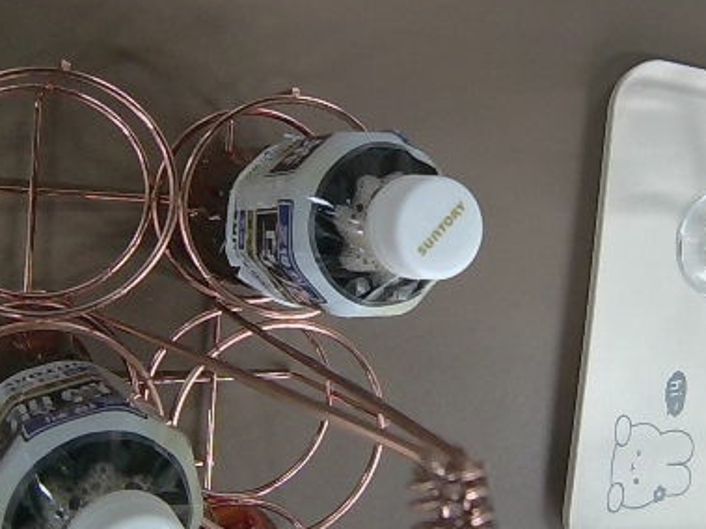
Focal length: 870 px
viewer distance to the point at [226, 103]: 439mm
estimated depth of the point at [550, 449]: 520mm
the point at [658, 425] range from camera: 543mm
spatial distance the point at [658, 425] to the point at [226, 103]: 332mm
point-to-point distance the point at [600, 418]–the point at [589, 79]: 206mm
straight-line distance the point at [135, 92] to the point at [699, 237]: 351mm
